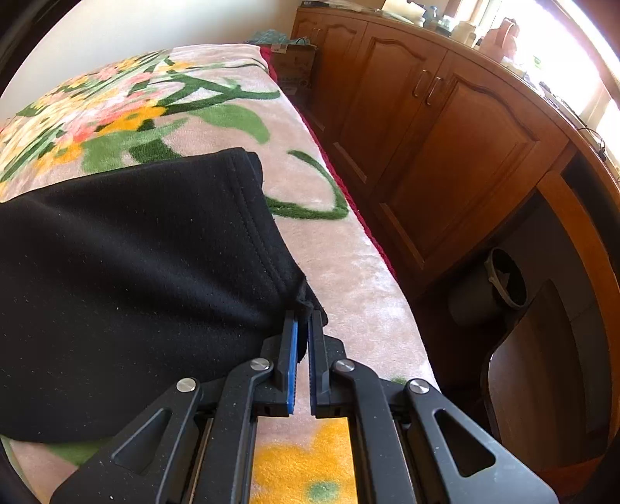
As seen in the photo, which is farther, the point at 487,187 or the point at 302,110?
the point at 302,110

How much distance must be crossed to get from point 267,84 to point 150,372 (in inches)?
16.72

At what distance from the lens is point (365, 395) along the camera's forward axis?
62mm

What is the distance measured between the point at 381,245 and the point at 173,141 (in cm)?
79.9

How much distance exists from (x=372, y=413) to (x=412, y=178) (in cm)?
75.7

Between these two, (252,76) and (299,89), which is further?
(299,89)

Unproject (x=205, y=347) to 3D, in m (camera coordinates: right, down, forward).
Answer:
(-0.051, 0.045, 0.112)

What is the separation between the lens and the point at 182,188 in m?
0.127

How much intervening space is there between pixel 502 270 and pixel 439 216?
1.538 feet

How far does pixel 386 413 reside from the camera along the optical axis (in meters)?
0.054

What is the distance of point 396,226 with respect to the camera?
77.8 centimetres

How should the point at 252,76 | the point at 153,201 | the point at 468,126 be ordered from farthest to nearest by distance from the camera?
the point at 468,126 → the point at 252,76 → the point at 153,201

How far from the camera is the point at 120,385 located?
84 mm

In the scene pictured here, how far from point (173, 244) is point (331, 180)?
192 mm

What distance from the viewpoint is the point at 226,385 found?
6.7cm

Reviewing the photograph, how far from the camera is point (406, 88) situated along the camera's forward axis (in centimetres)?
54.9

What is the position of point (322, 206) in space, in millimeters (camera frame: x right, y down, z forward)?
(18, -50, 217)

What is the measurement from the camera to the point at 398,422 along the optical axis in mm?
62

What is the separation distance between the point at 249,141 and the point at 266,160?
0.035m

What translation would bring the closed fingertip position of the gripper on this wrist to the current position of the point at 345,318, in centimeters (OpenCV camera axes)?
(2.7, 0.2, 2.6)

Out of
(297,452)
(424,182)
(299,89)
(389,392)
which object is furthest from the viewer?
(299,89)

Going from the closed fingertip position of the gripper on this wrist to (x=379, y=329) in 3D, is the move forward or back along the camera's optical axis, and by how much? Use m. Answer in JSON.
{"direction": "forward", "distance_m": 0.035}

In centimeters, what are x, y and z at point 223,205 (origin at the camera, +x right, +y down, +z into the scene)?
(-4.7, -3.3, 13.4)

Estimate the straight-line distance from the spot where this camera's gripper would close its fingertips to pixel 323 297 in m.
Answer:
0.034

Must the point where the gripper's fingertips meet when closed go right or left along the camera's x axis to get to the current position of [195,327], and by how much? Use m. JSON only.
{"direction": "left", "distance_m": 0.058}

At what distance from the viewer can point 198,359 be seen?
0.352ft
